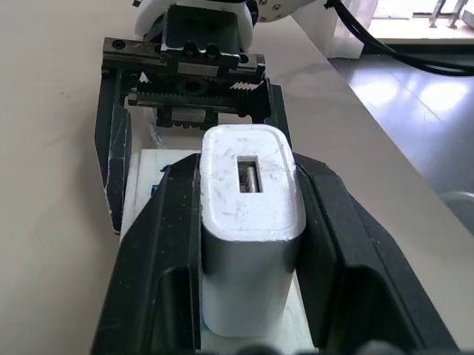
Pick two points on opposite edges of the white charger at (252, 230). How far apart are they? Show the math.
Physical size ≈ 5.8 cm
Opposite edges: (251, 124), (254, 336)
Apparent size = √((254 - 251)² + (336 - 124)²) = 212 px
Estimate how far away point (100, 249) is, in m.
0.155
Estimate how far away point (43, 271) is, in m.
0.146
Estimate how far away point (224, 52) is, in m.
0.157
